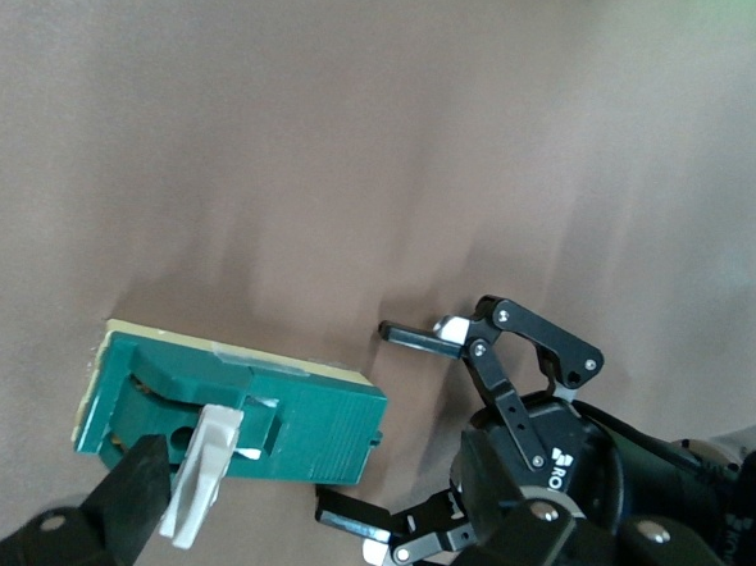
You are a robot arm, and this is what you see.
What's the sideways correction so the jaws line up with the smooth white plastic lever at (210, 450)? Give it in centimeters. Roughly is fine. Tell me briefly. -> 3 cm left, approximately.
